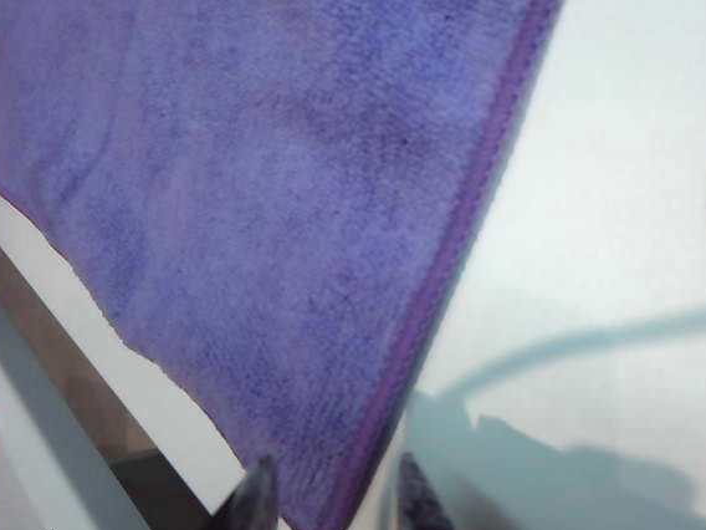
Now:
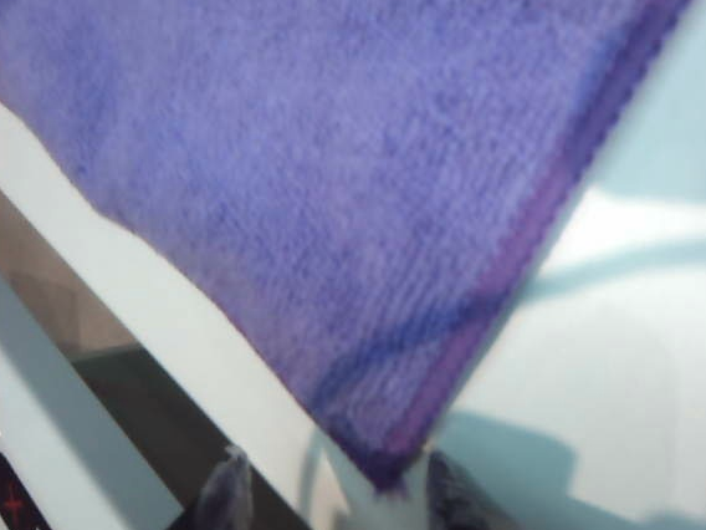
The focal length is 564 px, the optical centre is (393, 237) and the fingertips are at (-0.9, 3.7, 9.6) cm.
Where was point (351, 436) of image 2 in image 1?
[296, 517]
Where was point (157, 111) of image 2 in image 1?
[171, 272]
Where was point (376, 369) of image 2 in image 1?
[306, 465]
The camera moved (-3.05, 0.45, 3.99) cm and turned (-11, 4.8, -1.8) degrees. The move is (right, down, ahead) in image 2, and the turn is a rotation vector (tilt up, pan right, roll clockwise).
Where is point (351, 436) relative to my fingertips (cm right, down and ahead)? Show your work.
In image 1: (296, 517)
Lens distortion: small
Without the rotation = (296, 517) rotated by (11, -4.8, 1.8) degrees = (248, 392)
Parallax in x = 248 - 351 = -103 px
Pixels from centre = 248 - 393 = -145 px
Depth = (focal length * move right - pixels from centre * move ahead) / parallax = (564 * (-3.05) - (-145) * 3.99) / (-103) = (-1720.2 - (-578.55)) / (-103) = -1141.65 / (-103) = 11.1 cm
Right of the camera = (x - centre x) * depth / focal length = (351 - 393) * 11.1 / 564 = -0.8 cm
Down from the camera = (y - centre y) * depth / focal length = (436 - 237) * 11.1 / 564 = 3.9 cm
Offset = (right, down, depth) - fingertips = (-0.8, 3.9, 11.1) - (-0.9, 3.7, 9.6) = (0.1, 0.2, 1.5) cm
Between the fingers? maybe
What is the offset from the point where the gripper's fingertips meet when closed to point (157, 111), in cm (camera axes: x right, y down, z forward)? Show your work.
In image 1: (171, 272)
Lens distortion: small
Without the rotation = (171, 272) rotated by (11, -4.8, 1.8) degrees = (113, 154)
Parallax in x = 113 - 157 = -44 px
Pixels from centre = 113 - 393 = -280 px
Depth = (focal length * move right - pixels from centre * move ahead) / parallax = (564 * (-3.05) - (-280) * 3.99) / (-44) = (-1720.2 - (-1117.2)) / (-44) = -603 / (-44) = 13.7 cm
Right of the camera = (x - centre x) * depth / focal length = (157 - 393) * 13.7 / 564 = -5.7 cm
Down from the camera = (y - centre y) * depth / focal length = (111 - 237) * 13.7 / 564 = -3.1 cm
Offset = (right, down, depth) - fingertips = (-5.7, -3.1, 13.7) - (-0.9, 3.7, 9.6) = (-4.8, -6.8, 4.1) cm
Between the fingers? no
